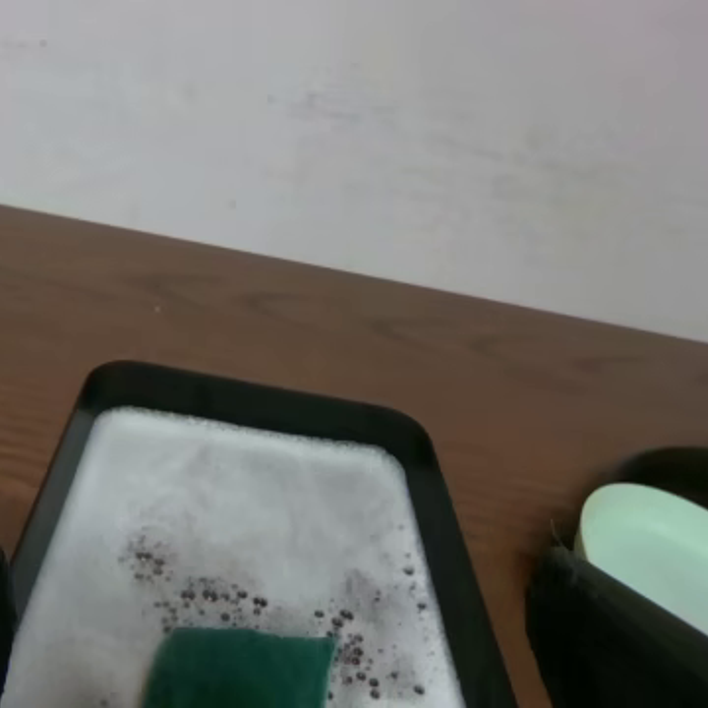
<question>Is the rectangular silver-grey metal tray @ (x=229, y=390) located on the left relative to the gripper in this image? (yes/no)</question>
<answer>Yes</answer>
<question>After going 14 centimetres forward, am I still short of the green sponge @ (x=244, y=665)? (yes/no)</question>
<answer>No</answer>
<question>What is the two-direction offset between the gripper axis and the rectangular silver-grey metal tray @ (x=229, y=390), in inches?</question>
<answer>It's 0.9 inches left and 3.9 inches down.</answer>
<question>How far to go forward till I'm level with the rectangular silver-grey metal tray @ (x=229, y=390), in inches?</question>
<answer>That'd be 9.2 inches.</answer>
